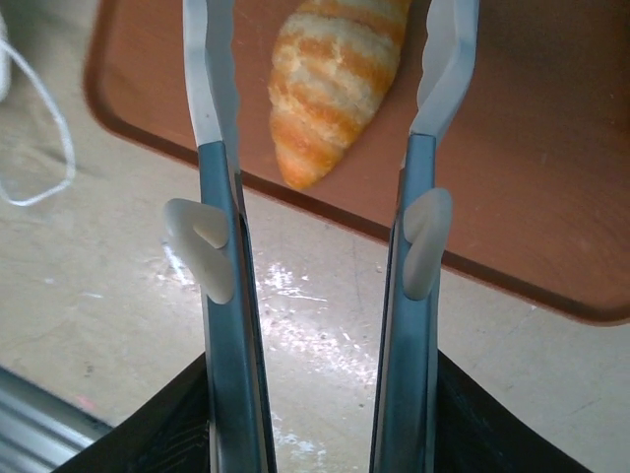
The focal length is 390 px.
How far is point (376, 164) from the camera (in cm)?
23.9
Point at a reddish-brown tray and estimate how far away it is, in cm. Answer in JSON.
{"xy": [535, 153], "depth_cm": 22.1}
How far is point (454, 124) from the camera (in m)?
0.227
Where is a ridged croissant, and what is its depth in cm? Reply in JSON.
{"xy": [336, 58], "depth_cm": 19.0}
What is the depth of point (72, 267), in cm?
29.3
